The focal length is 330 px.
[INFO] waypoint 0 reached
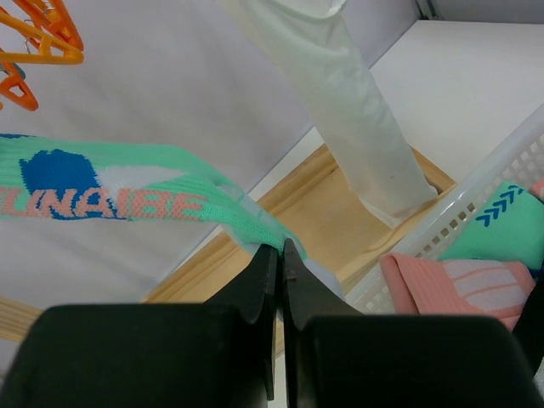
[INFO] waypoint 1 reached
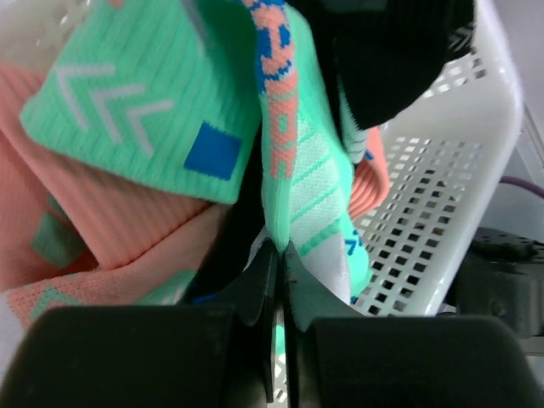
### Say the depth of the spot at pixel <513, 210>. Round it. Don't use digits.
forty-eight centimetres

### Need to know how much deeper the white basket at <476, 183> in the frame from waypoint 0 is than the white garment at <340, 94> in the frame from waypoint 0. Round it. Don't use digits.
five centimetres

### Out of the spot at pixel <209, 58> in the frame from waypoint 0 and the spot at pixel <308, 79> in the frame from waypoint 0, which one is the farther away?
the spot at pixel <209, 58> in the frame from waypoint 0

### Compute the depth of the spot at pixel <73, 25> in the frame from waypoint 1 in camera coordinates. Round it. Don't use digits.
twelve centimetres

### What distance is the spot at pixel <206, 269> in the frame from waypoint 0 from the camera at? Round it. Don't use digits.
sixty-two centimetres

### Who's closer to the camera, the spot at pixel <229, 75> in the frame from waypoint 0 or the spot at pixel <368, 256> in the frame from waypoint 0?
the spot at pixel <368, 256> in the frame from waypoint 0

